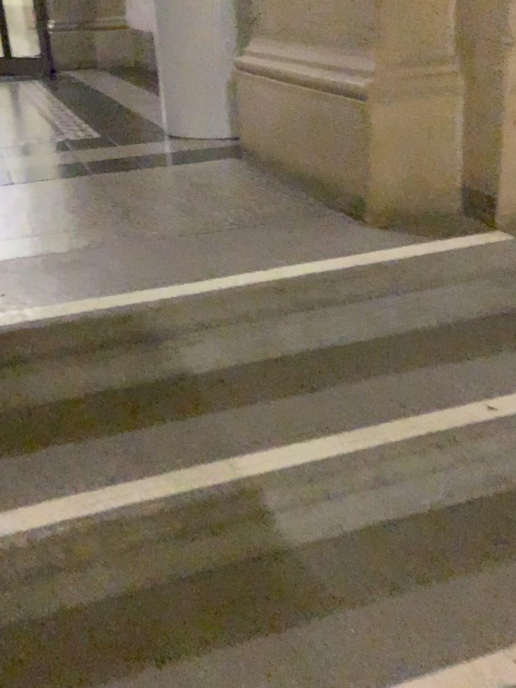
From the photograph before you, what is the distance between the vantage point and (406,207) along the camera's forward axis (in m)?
1.65

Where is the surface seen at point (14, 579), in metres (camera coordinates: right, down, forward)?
(-0.31, 0.30, 1.09)

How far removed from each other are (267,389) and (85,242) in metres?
0.52

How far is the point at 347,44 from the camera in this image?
1.62 meters

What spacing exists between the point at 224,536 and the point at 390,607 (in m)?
0.25

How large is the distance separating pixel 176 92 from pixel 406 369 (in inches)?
64.1

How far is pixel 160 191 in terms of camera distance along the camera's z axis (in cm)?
197

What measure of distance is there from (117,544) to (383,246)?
0.70m

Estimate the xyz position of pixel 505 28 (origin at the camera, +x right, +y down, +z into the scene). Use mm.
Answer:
(422, -537, 1431)

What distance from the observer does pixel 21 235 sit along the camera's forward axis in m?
1.71

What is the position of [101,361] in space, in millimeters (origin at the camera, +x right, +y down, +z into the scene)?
(-251, 29, 1359)

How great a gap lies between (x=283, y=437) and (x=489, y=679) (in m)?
0.42

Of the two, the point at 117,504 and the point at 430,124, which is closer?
the point at 117,504

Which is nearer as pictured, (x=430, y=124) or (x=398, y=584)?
(x=398, y=584)

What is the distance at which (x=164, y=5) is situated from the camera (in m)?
2.60

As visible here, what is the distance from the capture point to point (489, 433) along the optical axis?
1.25 meters

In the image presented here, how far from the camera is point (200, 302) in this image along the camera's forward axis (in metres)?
1.36

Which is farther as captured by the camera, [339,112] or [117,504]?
[339,112]

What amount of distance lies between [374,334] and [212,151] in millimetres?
1094

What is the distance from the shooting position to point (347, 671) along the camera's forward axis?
3.27 ft

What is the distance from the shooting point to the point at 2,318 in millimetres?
1272
